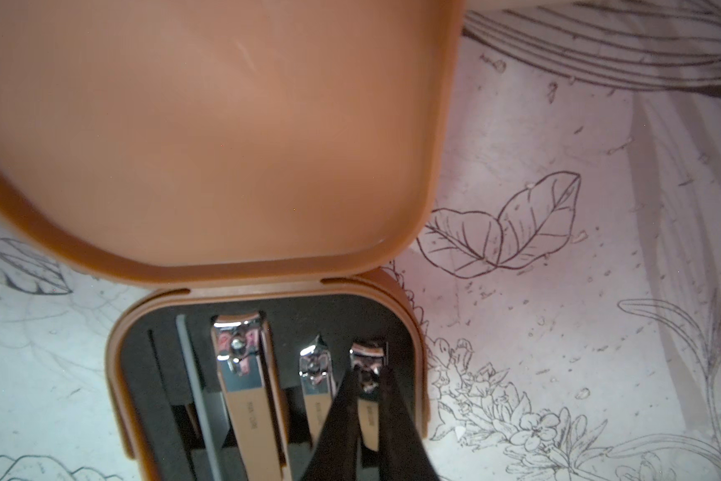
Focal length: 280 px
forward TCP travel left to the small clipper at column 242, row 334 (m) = 0.007
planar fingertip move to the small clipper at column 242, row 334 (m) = left by 0.043, up by 0.015
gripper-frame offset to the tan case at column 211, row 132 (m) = left by 0.040, up by 0.076, forward by 0.011
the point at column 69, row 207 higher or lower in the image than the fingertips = higher
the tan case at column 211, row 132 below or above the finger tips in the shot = above
